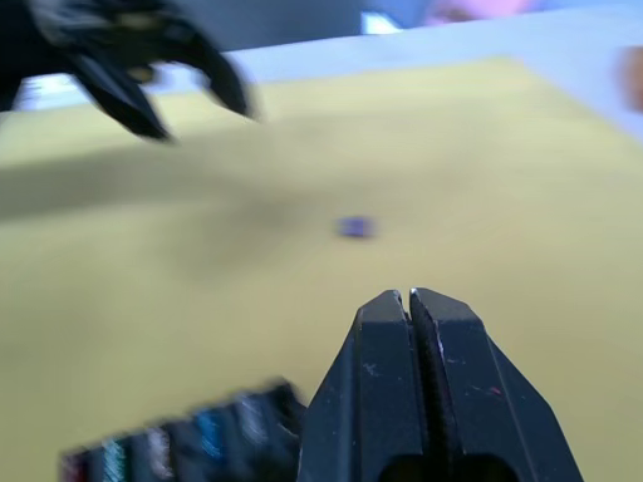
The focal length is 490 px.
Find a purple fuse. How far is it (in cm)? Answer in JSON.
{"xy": [353, 226], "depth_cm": 32.7}
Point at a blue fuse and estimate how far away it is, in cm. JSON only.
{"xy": [207, 421], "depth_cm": 19.4}
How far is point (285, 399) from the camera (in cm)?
20.3
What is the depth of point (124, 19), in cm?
30.9
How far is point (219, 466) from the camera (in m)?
0.182
